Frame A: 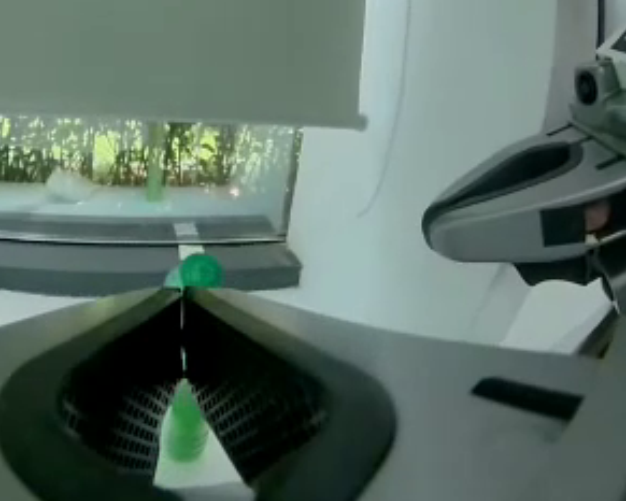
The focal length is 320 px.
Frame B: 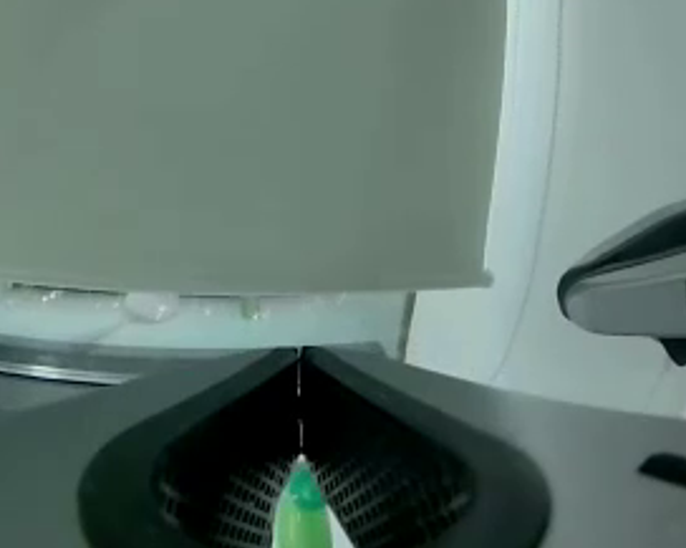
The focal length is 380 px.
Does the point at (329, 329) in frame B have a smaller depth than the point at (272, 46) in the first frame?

no

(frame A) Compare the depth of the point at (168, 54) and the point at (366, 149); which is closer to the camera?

point at (168, 54)

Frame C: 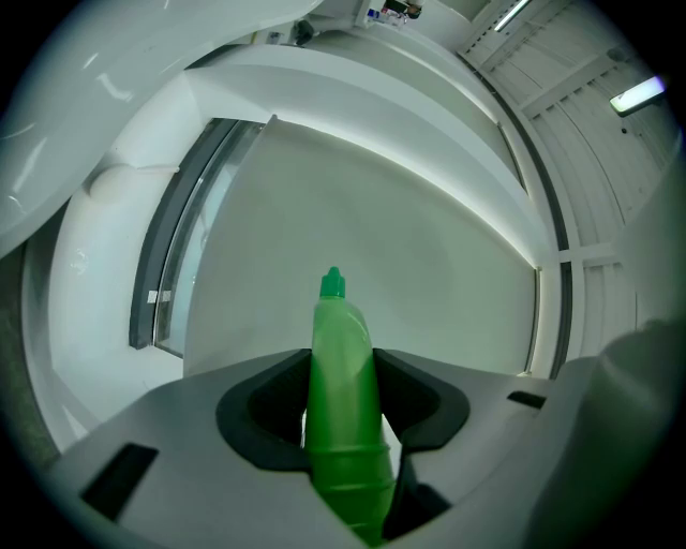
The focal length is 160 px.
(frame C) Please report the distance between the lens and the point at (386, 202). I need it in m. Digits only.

0.321

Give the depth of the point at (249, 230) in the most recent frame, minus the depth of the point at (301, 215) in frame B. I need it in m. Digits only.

-0.080

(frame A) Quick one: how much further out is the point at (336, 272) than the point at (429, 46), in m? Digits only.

0.219

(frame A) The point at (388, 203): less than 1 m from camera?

yes

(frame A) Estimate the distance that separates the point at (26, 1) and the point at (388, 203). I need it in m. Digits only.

0.457

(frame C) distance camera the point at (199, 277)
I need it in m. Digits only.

0.220

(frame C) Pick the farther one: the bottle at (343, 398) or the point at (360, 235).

point at (360, 235)

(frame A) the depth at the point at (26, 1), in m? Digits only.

0.150

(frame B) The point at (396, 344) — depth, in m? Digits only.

0.685

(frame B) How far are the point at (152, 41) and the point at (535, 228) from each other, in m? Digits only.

0.399

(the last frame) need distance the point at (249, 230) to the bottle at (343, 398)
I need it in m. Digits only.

0.278

